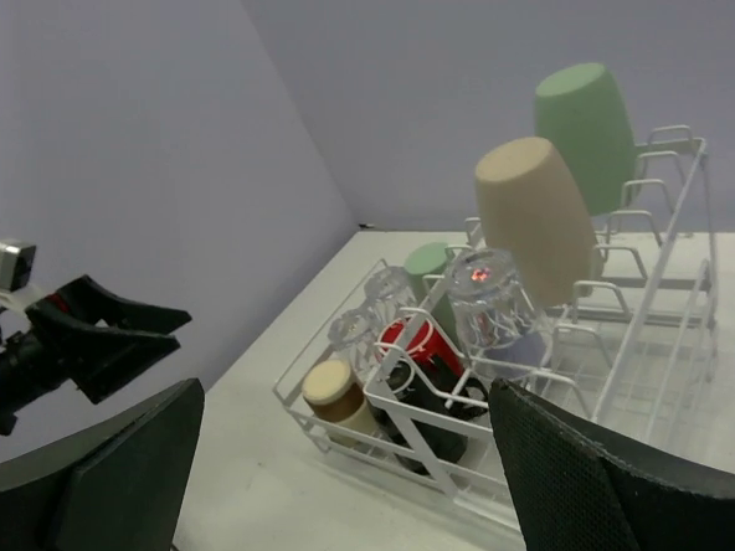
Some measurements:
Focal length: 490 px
Suppose a straight sweep across the picture passes the red mug located at (428, 344) and then the pale green tumbler located at (580, 108). Does it end on the left or right side?
right
Zoomed in at the top of this image and scrolling down, which of the red mug located at (428, 344) or the pale green tumbler located at (580, 108) comes into view first?
the pale green tumbler
Counting items across the picture from one side, which side, left or right, should you count from for the red mug located at (428, 344) to be counted before the pale green tumbler located at (580, 108)?
left
